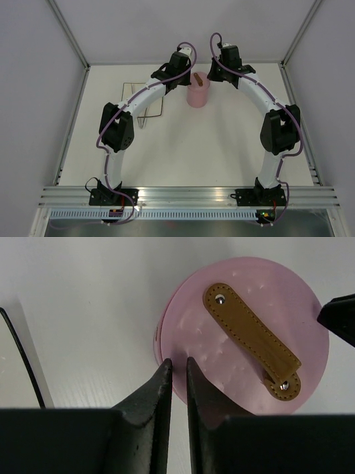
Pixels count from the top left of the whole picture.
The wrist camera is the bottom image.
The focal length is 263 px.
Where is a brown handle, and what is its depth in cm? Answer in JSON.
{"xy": [251, 340], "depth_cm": 14.5}
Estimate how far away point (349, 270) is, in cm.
34.9
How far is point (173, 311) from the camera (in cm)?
15.1
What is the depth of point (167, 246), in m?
0.315
